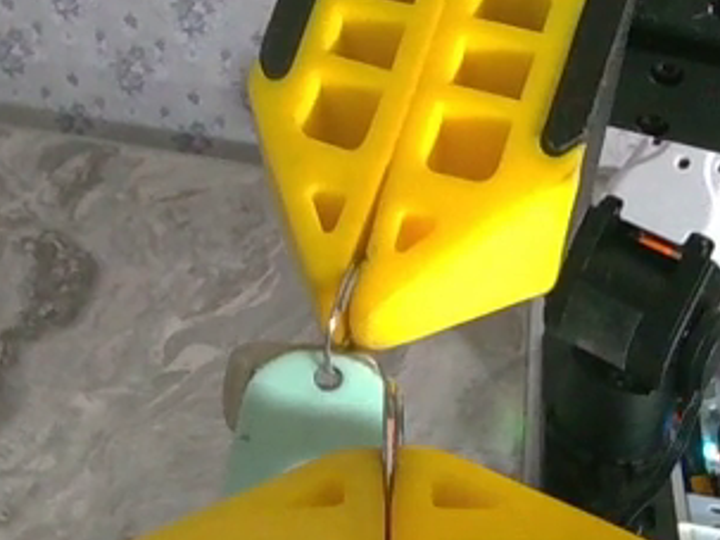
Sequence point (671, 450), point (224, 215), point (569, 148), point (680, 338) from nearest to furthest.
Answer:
point (569, 148)
point (680, 338)
point (671, 450)
point (224, 215)

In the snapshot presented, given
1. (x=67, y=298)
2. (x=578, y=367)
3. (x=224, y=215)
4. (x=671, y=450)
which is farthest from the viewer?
(x=224, y=215)

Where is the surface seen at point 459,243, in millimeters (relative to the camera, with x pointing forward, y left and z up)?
(126, -13, 4)

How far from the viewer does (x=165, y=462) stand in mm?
513

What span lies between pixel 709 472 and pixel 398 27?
47.8 cm

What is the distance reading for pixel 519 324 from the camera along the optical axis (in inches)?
24.80

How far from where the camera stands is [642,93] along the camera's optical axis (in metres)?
0.181

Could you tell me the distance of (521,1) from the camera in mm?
136

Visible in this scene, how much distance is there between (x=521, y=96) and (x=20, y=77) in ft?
2.679

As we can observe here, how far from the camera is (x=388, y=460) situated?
0.088m

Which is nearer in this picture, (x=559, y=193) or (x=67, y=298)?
(x=559, y=193)

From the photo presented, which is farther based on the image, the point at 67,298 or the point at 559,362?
the point at 67,298

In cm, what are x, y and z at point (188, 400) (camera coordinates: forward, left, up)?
(55.1, 9.8, -7.4)

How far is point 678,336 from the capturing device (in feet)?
1.443

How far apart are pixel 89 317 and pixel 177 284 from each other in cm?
6.3

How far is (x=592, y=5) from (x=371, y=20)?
0.105 feet

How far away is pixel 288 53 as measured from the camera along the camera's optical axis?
0.136 m

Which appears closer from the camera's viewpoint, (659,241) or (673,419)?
(659,241)

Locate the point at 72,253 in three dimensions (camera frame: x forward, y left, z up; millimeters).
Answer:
(654, 200, 12)

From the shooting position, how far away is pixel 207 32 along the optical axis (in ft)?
2.608

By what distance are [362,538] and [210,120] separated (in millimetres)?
798

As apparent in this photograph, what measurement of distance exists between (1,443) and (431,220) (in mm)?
447

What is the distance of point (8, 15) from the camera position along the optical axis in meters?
0.821
